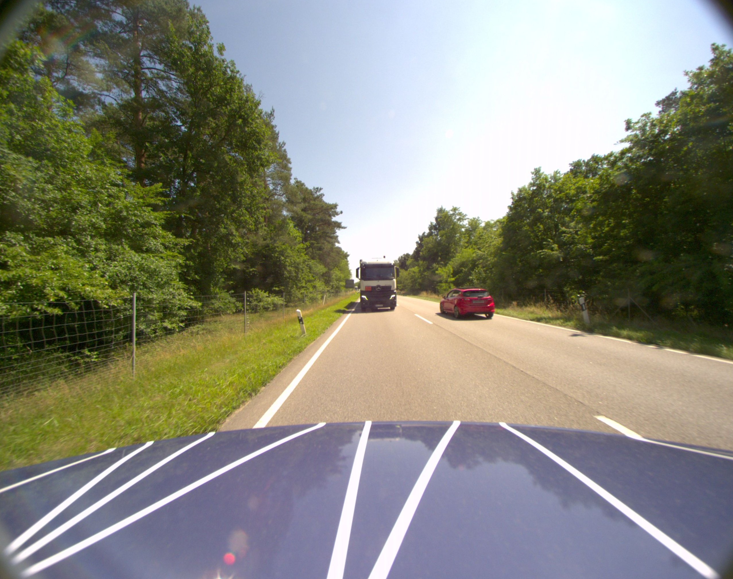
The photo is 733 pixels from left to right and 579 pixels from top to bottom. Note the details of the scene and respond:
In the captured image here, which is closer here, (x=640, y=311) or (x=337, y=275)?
(x=640, y=311)

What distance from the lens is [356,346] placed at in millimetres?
7598

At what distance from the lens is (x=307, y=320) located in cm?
1345

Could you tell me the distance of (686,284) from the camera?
804 centimetres

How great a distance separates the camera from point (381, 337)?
8791 mm

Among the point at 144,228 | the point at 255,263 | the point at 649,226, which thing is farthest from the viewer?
the point at 255,263

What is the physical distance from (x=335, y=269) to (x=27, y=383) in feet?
180

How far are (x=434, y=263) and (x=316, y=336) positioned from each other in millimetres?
55112

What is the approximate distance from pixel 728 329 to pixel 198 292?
2423 centimetres

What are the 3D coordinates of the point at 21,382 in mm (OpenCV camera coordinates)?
(-7313, 1980, 5607)

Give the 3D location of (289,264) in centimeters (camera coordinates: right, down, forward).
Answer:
(-767, -245, 2625)

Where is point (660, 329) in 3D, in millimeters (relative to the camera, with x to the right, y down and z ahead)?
(9304, 1266, 8151)

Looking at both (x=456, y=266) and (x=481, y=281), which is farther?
(x=456, y=266)

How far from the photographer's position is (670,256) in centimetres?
1094

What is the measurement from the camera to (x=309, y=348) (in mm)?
7483

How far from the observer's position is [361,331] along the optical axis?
33.6ft

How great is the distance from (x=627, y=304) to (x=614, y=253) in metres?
4.47

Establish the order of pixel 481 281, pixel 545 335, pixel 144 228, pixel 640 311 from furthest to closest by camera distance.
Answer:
pixel 481 281
pixel 144 228
pixel 640 311
pixel 545 335

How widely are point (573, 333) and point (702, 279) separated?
5301 millimetres

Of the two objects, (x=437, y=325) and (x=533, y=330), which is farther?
(x=437, y=325)

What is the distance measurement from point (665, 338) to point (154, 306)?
584 inches

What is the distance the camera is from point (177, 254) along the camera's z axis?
12358 mm

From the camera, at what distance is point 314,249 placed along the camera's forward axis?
42.6m
